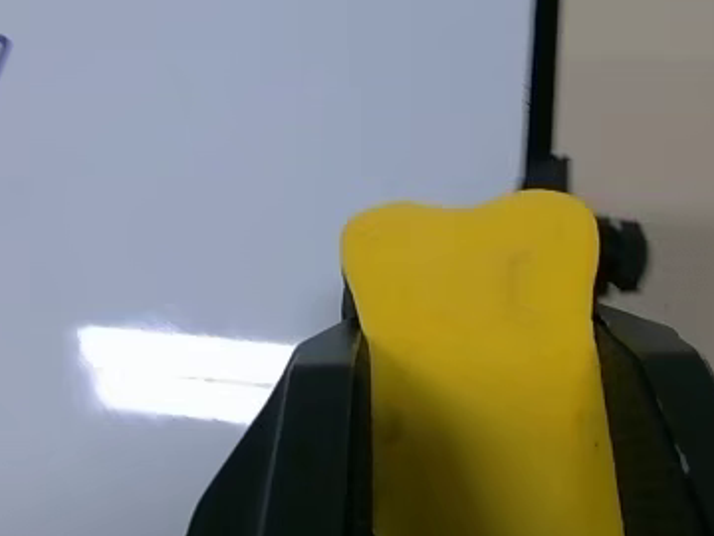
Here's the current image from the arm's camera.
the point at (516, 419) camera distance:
8.6 cm.
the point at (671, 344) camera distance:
8.3 cm.
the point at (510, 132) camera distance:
14.7 cm.
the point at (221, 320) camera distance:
14.1 cm.
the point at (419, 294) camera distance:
9.5 cm.
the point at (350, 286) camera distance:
10.4 cm.
